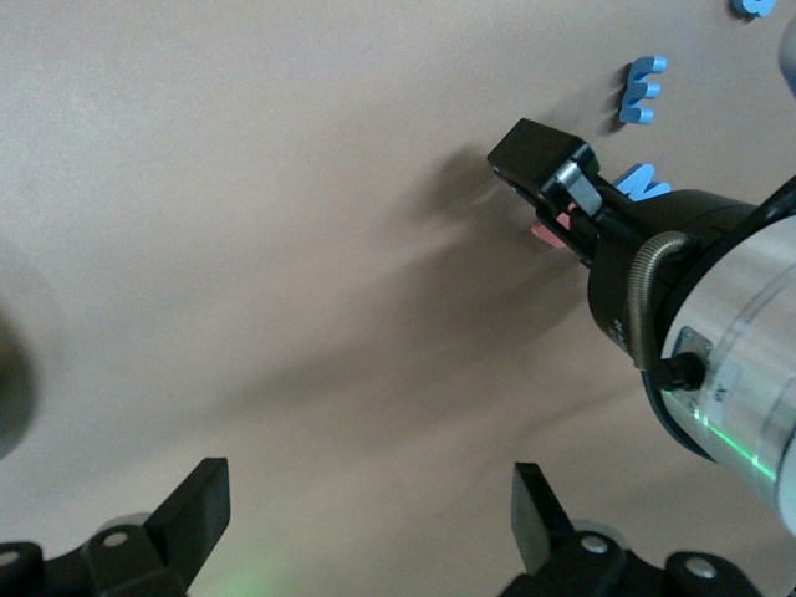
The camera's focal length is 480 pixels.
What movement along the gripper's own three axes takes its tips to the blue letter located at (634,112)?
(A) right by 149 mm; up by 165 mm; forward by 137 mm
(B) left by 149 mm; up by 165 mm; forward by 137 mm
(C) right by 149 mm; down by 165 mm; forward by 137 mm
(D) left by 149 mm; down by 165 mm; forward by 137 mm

A

